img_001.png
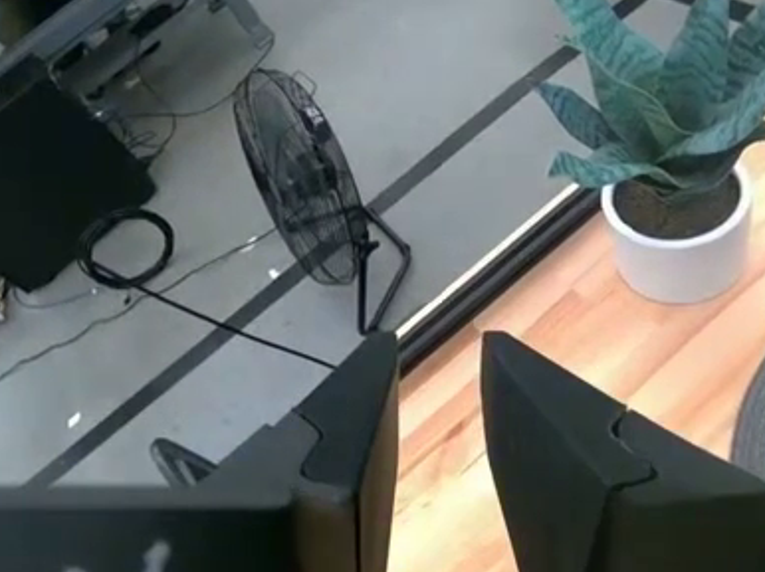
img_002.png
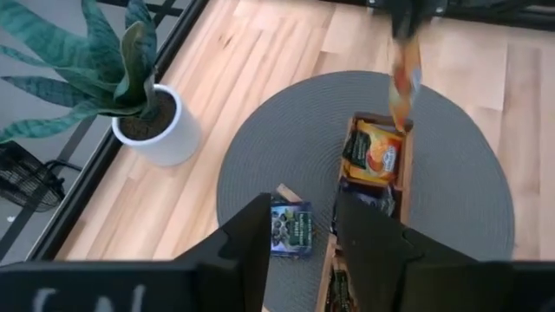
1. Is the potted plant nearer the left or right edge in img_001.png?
right
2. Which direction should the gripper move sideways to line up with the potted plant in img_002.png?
left
